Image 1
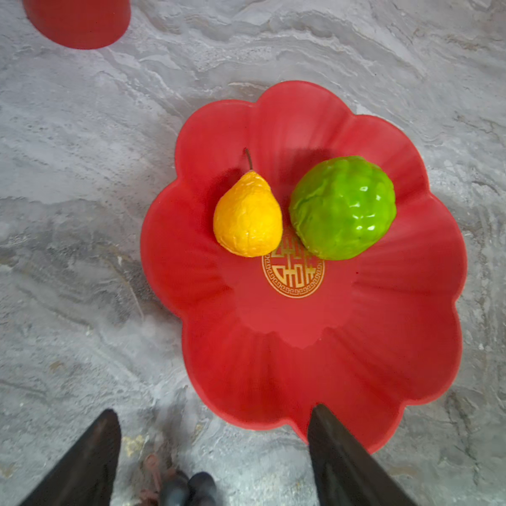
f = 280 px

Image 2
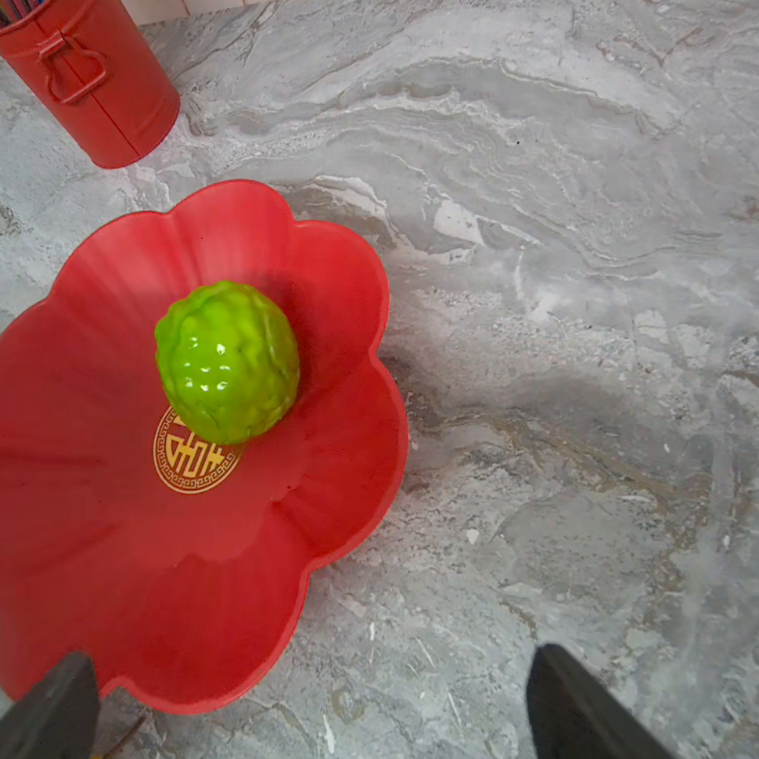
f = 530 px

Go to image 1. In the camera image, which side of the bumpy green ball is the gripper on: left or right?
left
